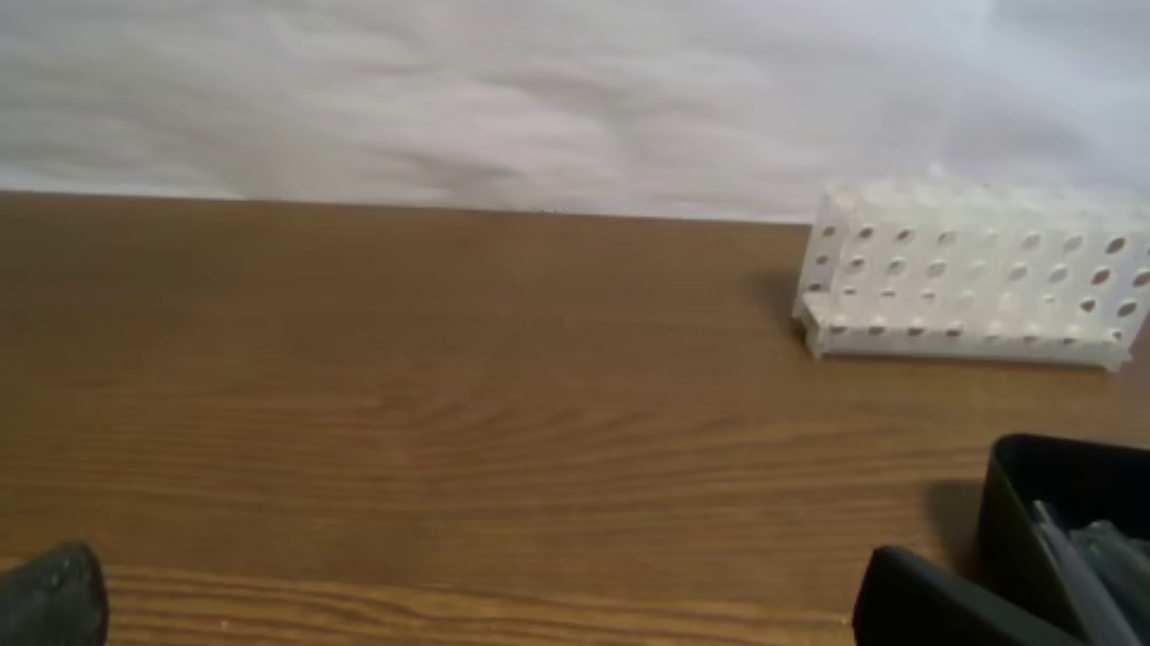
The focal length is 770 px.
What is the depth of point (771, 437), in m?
0.394
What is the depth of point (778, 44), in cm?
55.7
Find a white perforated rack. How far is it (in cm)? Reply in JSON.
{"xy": [955, 270], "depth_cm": 43.3}
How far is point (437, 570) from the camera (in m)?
0.318
